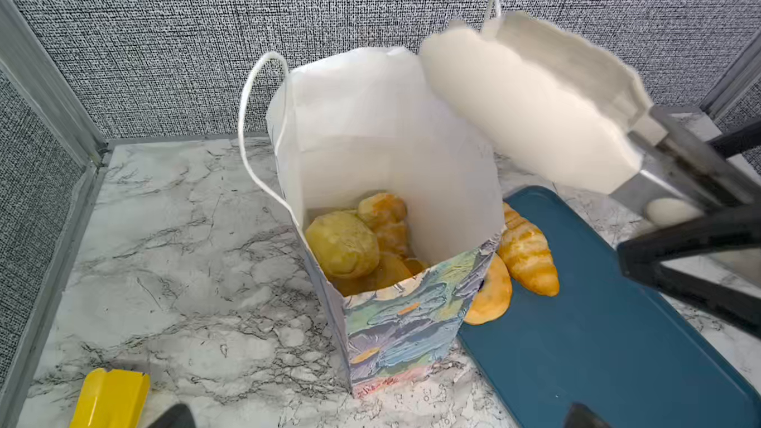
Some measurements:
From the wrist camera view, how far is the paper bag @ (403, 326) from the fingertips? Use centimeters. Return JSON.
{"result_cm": 19.8}
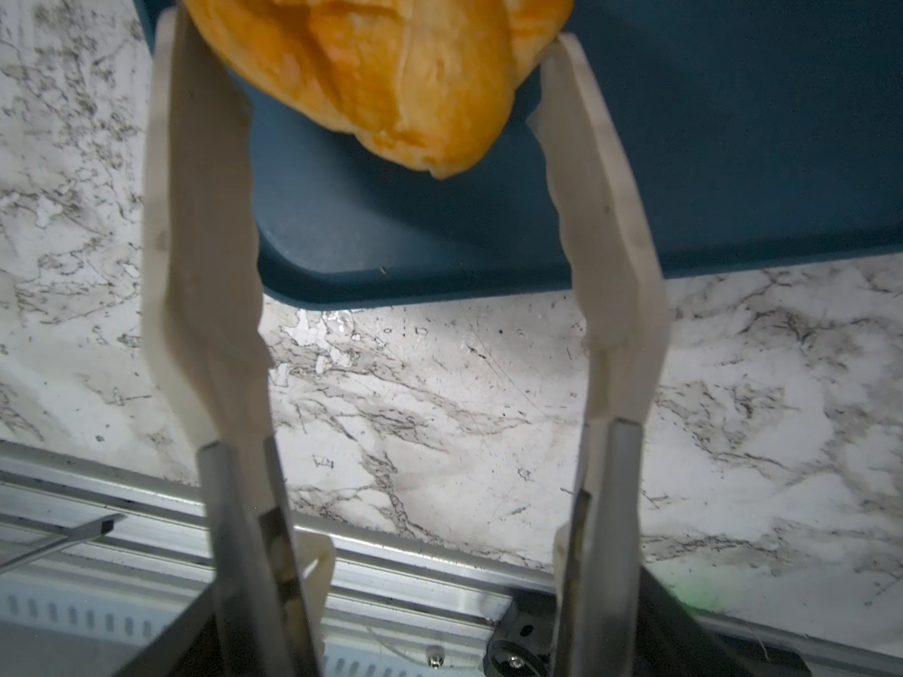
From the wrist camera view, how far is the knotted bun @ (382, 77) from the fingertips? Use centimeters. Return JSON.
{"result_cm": 10.1}
